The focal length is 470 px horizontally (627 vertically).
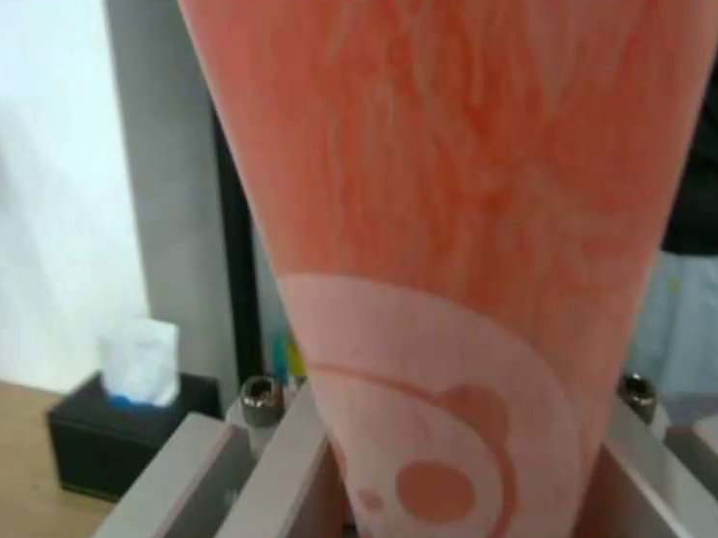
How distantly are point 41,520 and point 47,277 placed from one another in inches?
12.58

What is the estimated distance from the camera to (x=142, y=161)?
0.715m

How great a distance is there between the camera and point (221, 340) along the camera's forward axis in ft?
3.007

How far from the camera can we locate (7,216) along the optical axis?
82.3cm

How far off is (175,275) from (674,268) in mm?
868

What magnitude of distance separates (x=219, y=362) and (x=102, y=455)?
0.983ft

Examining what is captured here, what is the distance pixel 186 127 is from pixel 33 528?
1.590 ft

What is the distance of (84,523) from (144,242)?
306 mm

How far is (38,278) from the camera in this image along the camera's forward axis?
832 mm

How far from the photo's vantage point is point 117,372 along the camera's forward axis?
2.250ft

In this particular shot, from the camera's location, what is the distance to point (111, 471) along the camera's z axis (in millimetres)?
632

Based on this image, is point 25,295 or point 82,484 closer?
point 82,484

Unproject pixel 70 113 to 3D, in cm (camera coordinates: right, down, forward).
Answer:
(-43.8, -17.8, 71.8)

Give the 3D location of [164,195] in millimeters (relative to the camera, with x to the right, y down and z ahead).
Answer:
(-310, -89, 757)

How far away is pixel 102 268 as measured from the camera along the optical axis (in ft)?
2.530

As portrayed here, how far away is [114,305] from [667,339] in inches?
38.45

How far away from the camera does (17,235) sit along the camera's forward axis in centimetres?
82.5

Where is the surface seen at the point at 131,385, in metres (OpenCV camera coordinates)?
(-0.324, 0.125, 0.679)

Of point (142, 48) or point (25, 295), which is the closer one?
point (142, 48)

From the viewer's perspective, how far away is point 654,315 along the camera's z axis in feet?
2.750
